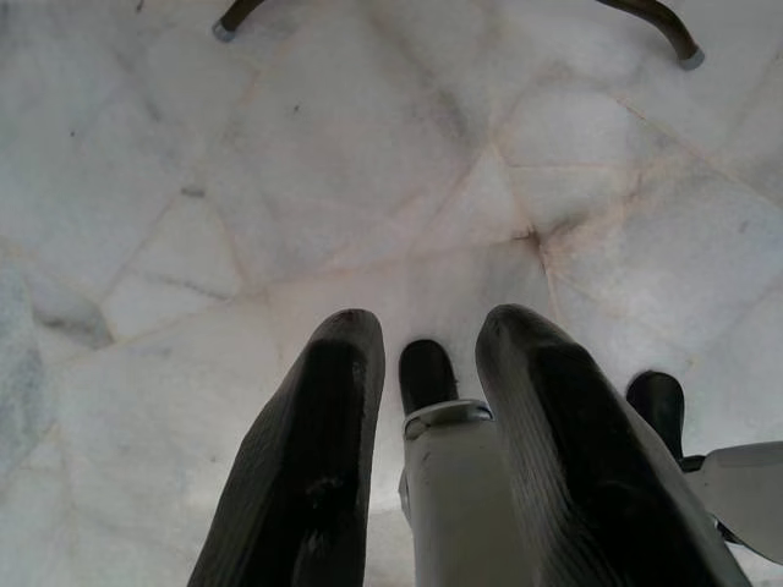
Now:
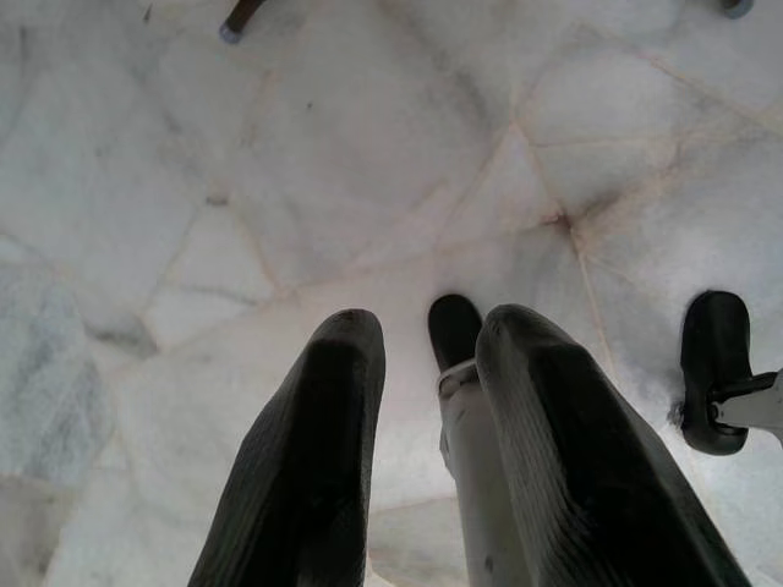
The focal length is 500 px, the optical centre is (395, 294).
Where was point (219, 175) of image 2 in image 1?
[198, 167]
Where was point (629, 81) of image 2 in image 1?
[597, 114]
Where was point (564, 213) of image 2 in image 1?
[534, 230]
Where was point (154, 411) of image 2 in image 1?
[101, 406]
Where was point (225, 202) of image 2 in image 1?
[202, 194]
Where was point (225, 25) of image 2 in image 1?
[219, 23]
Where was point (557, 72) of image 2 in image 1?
[533, 100]
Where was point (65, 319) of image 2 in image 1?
[12, 303]
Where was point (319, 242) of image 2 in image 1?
[295, 241]
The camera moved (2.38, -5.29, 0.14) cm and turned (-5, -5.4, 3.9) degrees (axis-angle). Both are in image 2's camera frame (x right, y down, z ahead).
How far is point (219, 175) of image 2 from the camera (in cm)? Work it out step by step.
Match in image 1: (198, 167)
Lens distortion: small
Without the rotation = (198, 167) rotated by (5, 5.4, -3.9) degrees = (237, 137)
Disparity in y = 137 - 175 = -38 px
Pixels from centre = 137 - 294 = -157 px
Depth = (focal length * move down - pixels from centre * move ahead) / disparity = (500 * (-5.29) - (-157) * 0.14) / (-38) = (-2645 - (-21.98)) / (-38) = -2623.02 / (-38) = 69.0 cm
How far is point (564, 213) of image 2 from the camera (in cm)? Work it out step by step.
Match in image 1: (534, 230)
Lens distortion: small
Without the rotation = (534, 230) rotated by (5, 5.4, -3.9) degrees = (583, 171)
Disparity in y = 171 - 213 = -42 px
Pixels from centre = 171 - 294 = -123 px
Depth = (focal length * move down - pixels from centre * move ahead) / disparity = (500 * (-5.29) - (-123) * 0.14) / (-42) = (-2645 - (-17.22)) / (-42) = -2627.78 / (-42) = 62.6 cm
